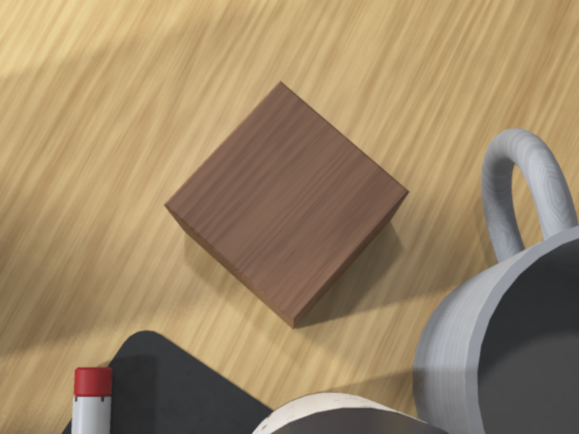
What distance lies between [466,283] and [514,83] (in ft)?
0.28

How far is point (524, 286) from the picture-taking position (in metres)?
0.31

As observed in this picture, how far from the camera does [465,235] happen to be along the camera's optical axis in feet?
1.03

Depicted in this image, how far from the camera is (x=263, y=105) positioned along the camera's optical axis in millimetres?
266

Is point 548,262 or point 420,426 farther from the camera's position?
point 548,262

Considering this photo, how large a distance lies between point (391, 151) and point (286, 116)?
0.07m

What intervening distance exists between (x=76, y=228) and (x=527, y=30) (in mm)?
185

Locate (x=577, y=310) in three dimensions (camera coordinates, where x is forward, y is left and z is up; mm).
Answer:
(304, -102, -33)

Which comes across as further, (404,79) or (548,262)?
(404,79)

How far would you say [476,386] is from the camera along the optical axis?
0.21 m

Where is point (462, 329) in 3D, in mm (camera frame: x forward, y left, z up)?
(228, -46, -30)

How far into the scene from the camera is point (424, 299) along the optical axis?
12.16 inches

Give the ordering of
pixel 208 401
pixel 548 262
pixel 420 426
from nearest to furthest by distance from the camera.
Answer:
pixel 420 426 → pixel 548 262 → pixel 208 401

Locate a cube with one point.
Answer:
(286, 204)

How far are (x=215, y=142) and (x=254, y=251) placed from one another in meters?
0.07

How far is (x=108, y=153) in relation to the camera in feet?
1.04

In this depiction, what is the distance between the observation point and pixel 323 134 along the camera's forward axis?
0.868 feet

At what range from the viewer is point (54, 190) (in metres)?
0.32
